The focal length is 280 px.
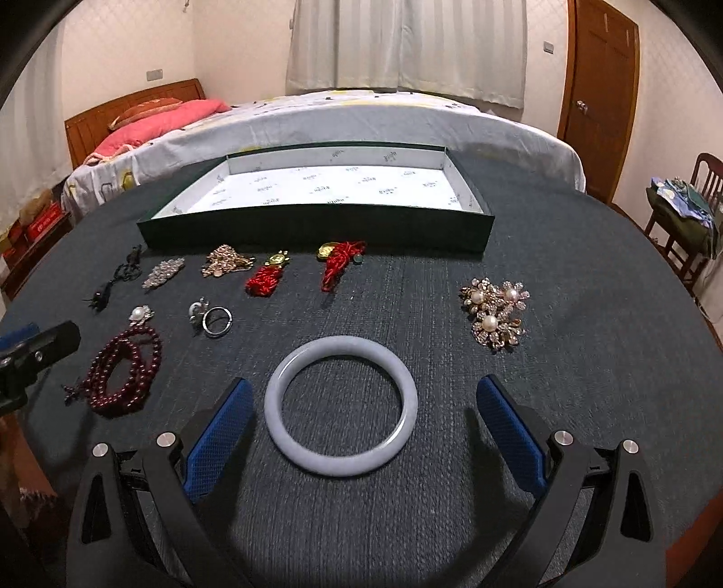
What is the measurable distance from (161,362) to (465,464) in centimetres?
17.4

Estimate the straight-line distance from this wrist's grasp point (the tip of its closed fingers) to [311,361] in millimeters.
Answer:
31

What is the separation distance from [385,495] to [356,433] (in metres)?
0.031

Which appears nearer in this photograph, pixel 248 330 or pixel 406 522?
pixel 406 522

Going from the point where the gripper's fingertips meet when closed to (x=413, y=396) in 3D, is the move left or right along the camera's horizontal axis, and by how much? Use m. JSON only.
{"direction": "right", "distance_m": 0.020}

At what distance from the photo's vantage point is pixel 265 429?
0.366 ft

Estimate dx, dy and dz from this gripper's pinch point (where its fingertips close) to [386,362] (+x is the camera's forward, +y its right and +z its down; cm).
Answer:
(0.3, 0.9, -0.8)

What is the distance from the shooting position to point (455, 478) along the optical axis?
9.5 cm

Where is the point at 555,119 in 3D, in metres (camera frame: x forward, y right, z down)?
(1.373, 1.434, -1.389)

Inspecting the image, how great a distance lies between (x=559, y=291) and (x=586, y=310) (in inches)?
1.07

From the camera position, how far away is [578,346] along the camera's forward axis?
0.139m

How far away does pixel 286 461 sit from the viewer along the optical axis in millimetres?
102

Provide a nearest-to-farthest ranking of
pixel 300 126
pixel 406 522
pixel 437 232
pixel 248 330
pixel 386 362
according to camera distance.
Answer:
pixel 406 522 < pixel 386 362 < pixel 248 330 < pixel 437 232 < pixel 300 126

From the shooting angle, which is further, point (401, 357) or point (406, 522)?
point (401, 357)

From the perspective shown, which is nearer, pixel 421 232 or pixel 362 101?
pixel 421 232

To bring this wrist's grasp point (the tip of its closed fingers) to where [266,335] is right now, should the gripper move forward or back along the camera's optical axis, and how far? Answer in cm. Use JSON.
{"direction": "forward", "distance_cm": 2.1}

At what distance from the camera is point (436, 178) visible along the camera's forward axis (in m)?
0.317

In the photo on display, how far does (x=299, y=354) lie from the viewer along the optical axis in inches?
5.32

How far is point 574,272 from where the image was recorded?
0.633ft

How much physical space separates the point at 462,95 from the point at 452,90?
79mm

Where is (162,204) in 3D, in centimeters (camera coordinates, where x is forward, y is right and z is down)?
(23.5, -22.8, -11.1)

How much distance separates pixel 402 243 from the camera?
20.4 centimetres

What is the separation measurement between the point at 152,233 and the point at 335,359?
22.7cm

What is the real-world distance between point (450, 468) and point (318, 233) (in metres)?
0.176

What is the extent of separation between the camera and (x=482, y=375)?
0.131m

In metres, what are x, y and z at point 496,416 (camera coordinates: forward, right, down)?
(0.088, 0.049, 0.042)

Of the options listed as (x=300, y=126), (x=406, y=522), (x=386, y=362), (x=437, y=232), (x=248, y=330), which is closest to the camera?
(x=406, y=522)
